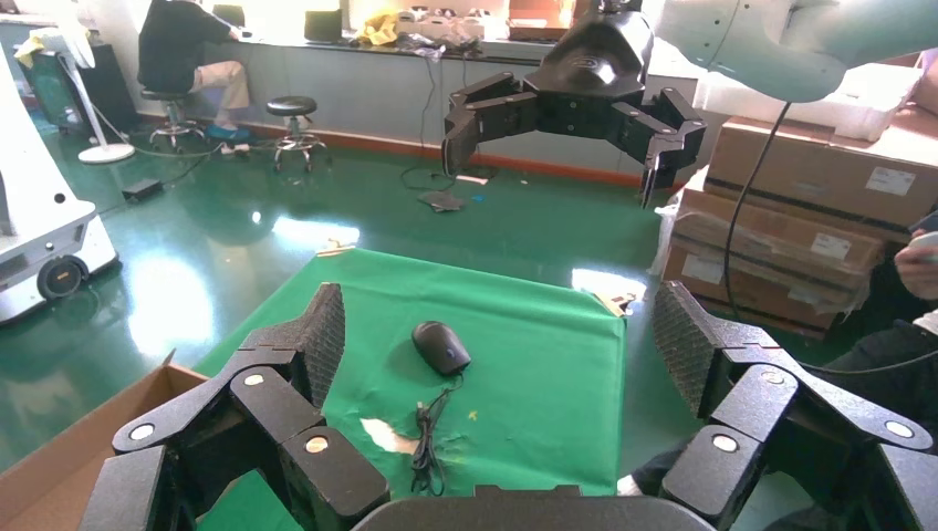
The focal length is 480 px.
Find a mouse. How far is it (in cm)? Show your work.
Position in the image: (438, 343)
Edge pixels: (424, 322), (457, 373)
Size in the image = √((457 − 424)² + (373 − 322)²) = 61 px
Real size ≈ 8.8 cm
Distance from the camera = focal length × real size / size in the image = 480 × 8.8 / 61 = 69.2 cm
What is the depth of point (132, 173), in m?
2.765
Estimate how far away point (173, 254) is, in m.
2.086
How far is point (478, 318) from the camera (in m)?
0.787
